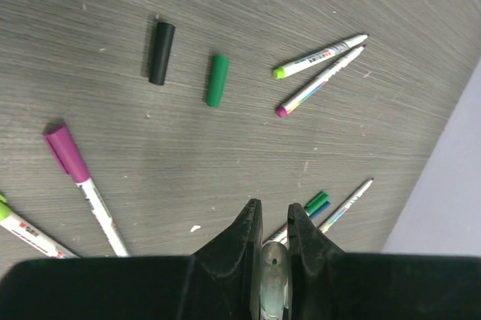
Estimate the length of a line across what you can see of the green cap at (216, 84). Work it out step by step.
Real size ≈ 4.1 cm
Edges: (212, 107), (222, 56)
Size in pixels = √((222 − 212)² + (107 − 56)²) = 52 px
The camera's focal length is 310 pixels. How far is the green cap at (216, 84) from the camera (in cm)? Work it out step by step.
Depth = focal length × real size / size in pixels = 310 × 4.1 / 52 = 24.4 cm
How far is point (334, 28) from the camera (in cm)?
31.2
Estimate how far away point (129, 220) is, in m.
0.263
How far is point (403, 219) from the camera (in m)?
0.694
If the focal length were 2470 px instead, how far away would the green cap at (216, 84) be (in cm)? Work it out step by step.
Depth = focal length × real size / size in pixels = 2470 × 4.1 / 52 = 194.8 cm
